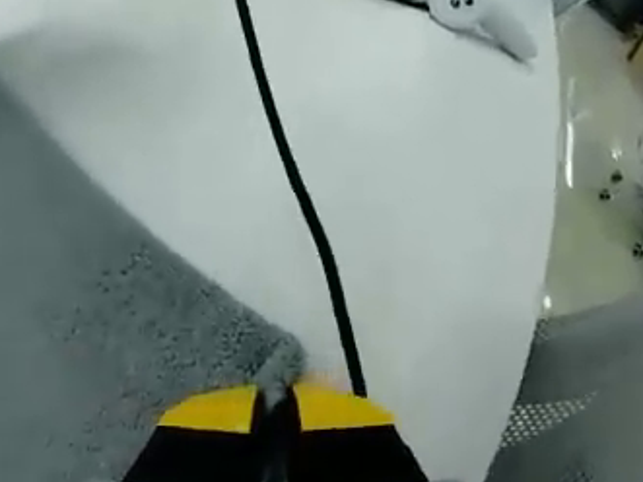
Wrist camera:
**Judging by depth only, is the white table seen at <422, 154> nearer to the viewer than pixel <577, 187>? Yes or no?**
yes

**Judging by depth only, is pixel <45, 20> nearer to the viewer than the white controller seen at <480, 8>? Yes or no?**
yes

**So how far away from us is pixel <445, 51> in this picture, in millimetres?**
~346 mm

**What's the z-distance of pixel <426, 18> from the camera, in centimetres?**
~38.4 cm

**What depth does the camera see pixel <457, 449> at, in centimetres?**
~14.9 cm

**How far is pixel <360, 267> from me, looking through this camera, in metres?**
~0.187 m

